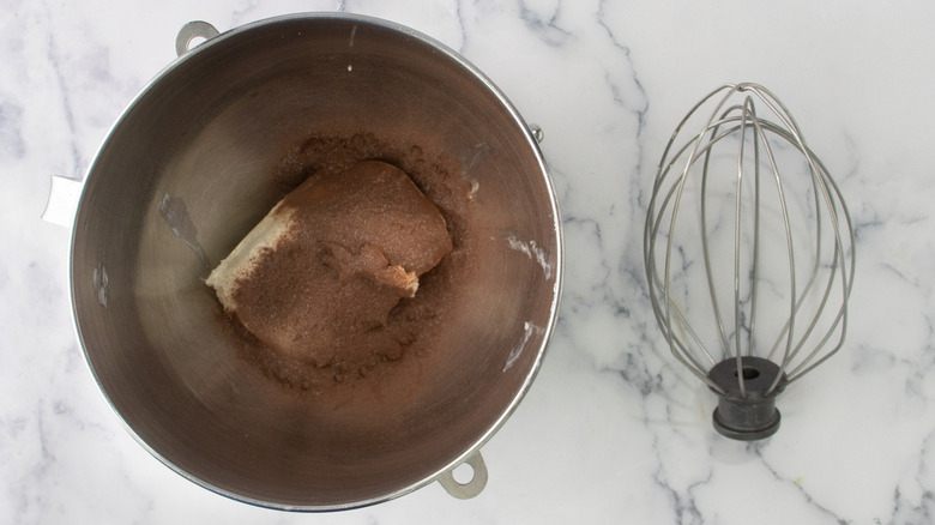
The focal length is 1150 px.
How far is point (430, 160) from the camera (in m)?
0.576
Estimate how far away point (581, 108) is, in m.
0.597
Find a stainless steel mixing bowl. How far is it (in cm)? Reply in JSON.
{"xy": [229, 187], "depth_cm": 57.7}
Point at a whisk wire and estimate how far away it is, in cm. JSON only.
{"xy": [749, 253], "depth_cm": 60.3}
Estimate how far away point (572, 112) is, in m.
0.597
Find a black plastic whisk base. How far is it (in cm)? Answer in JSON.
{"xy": [747, 398], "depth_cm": 55.6}
